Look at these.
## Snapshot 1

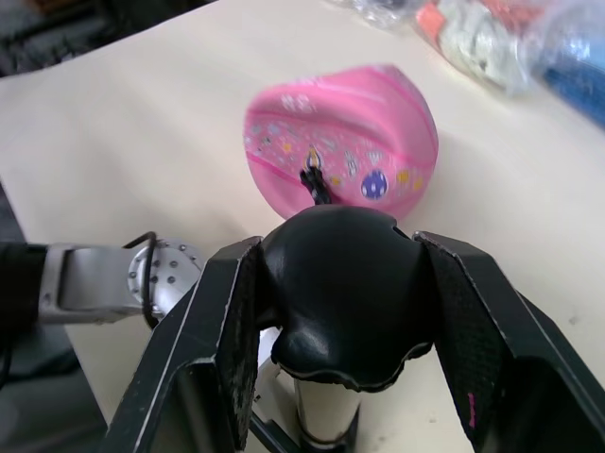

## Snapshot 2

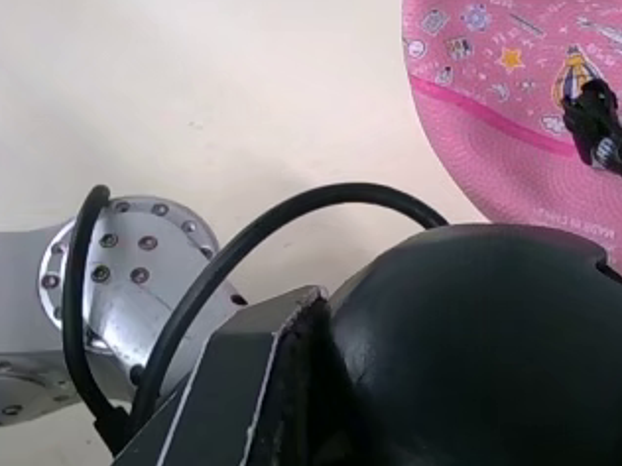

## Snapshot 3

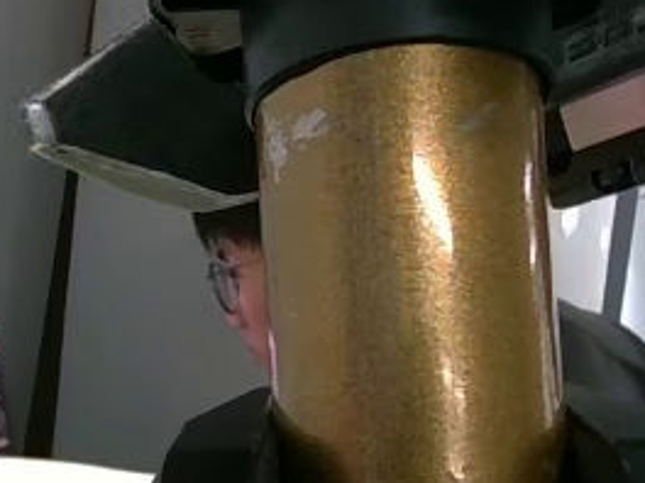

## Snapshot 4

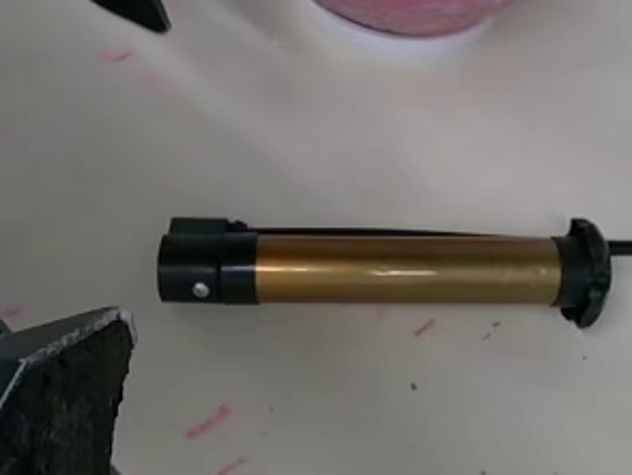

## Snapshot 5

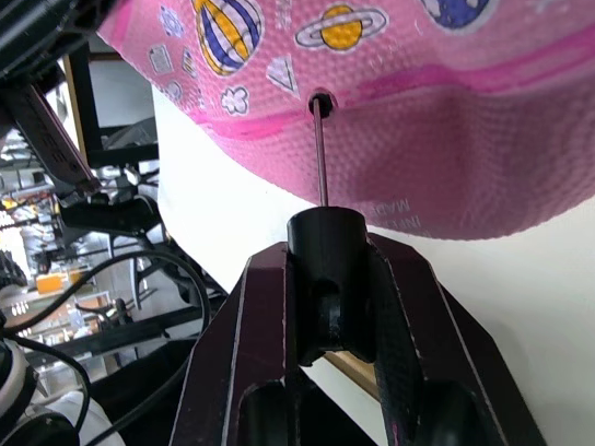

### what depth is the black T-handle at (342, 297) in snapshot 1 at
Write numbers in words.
eight centimetres

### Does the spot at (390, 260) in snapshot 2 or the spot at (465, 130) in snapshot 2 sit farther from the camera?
the spot at (465, 130) in snapshot 2

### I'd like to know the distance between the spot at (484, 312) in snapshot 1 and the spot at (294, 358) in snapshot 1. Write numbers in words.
four centimetres

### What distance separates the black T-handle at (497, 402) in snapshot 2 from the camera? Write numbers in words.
seven centimetres

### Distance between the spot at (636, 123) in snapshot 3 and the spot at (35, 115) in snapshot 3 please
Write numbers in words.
eight centimetres

